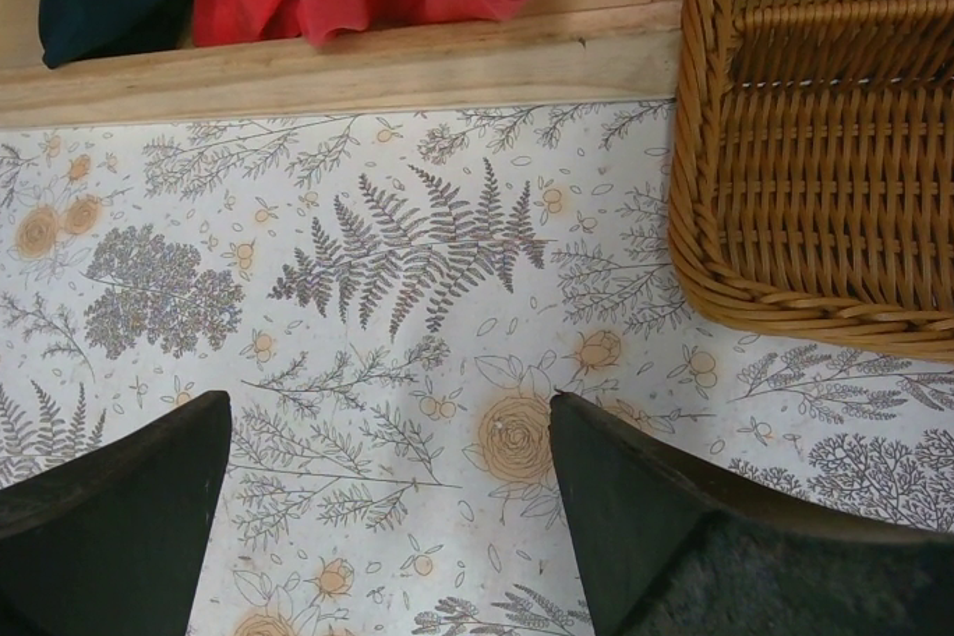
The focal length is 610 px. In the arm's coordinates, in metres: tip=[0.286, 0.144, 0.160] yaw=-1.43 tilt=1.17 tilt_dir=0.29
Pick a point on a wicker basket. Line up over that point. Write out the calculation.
Wicker basket: pixel (823, 202)
Going straight down, the gripper lands at: (499, 446)
Offset right in the image: about 0.147 m
Offset up in the image: about 0.099 m
Image right, in the arm's axes = (cos(yaw), sin(yaw)) = (cos(-1.43), sin(-1.43)) = (0.140, -0.990)
Image up, in the arm's axes = (-sin(yaw), cos(yaw)) = (0.990, 0.140)
Move = offset right * image right + offset up * image up = 0.147 * (0.140, -0.990) + 0.099 * (0.990, 0.140) = (0.119, -0.132) m
New position = tip + move = (0.286, 0.144) + (0.119, -0.132) = (0.405, 0.012) m
Length of the move = sqrt(0.119^2 + (-0.132)^2) = 0.178 m
Lined up to begin with (within 0.02 m)? 0.178 >= 0.02, so no
